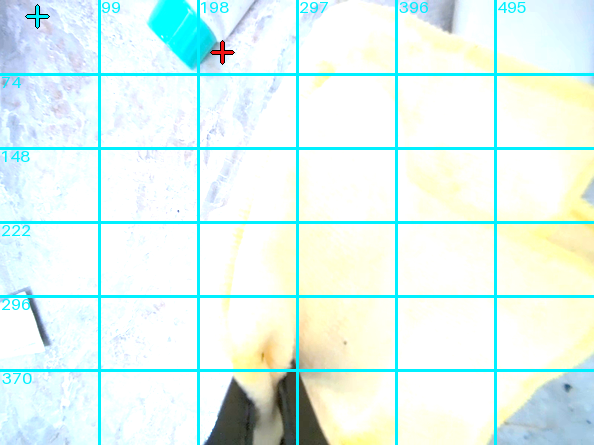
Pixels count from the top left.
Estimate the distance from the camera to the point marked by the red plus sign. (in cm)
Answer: Approximately 13.9 cm.
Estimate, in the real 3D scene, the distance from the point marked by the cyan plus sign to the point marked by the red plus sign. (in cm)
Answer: Approximately 14.3 cm.
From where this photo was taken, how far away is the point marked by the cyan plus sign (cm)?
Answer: Approximately 15.4 cm.
